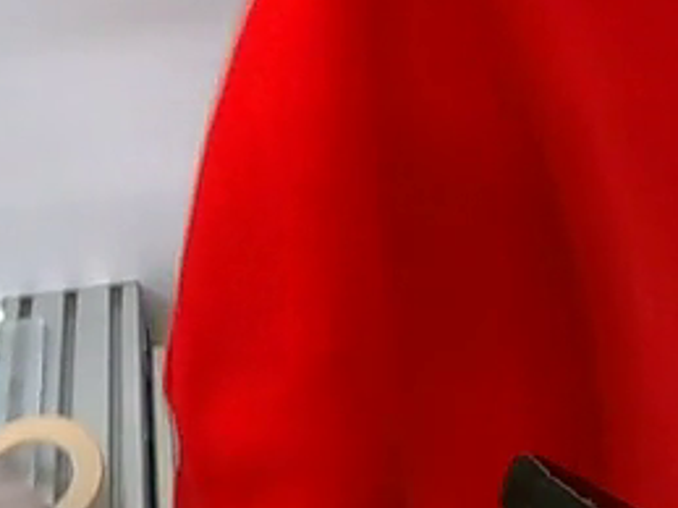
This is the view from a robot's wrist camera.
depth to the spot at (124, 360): 24.0 in.
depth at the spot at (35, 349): 24.3 in.
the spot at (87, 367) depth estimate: 23.8 in.
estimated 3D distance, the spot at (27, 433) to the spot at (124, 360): 3.5 in.
